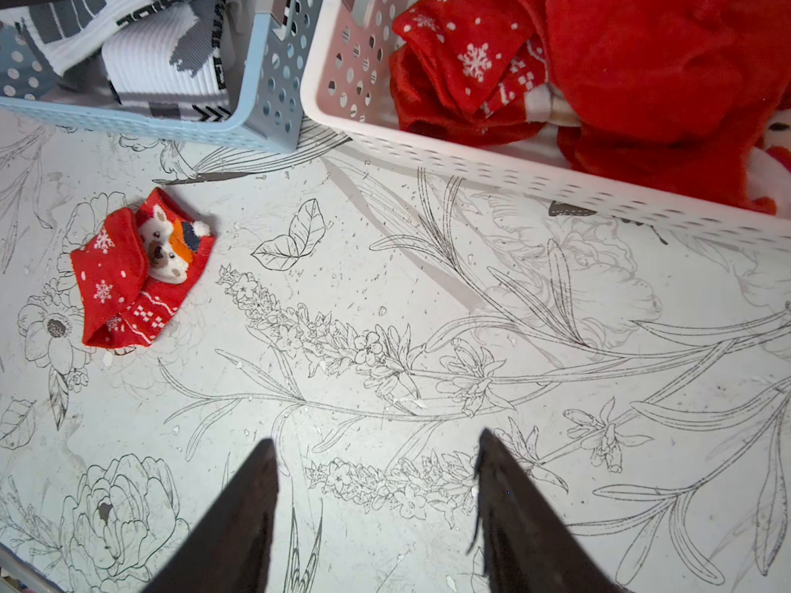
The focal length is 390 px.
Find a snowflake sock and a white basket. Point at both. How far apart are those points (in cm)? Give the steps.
Snowflake sock: at (139, 274), depth ≈ 30.0 cm
White basket: at (346, 90), depth ≈ 23.5 cm
Gap in the image plane ≈ 19.8 cm
Depth gap = 30.0 − 23.5 = 6.5 cm
Distance = √(gap in the image plane² + depth gap²) = √(19.8² + 6.5²) = 20.8 cm
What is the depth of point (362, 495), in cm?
26.5
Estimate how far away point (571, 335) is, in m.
0.239
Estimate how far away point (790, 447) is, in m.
0.206
